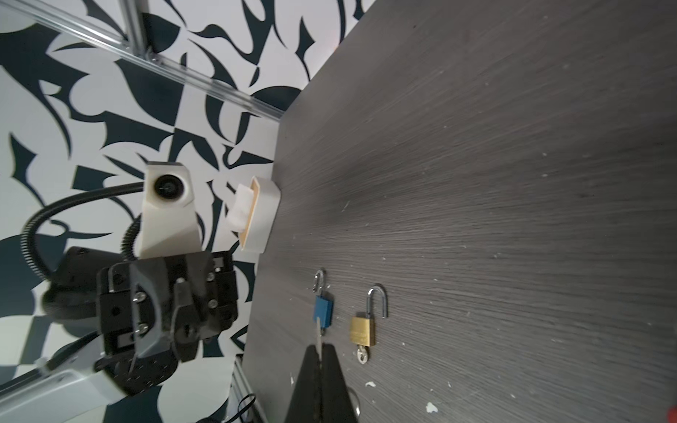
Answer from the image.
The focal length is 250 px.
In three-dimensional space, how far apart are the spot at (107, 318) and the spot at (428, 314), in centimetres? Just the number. 26.3
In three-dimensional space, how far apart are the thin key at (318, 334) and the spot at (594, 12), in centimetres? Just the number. 27.2
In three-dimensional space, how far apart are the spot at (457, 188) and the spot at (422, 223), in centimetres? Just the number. 4.6
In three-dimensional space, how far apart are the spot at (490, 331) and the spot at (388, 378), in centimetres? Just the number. 11.6
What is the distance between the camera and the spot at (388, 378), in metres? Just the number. 0.250
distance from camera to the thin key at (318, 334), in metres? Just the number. 0.167
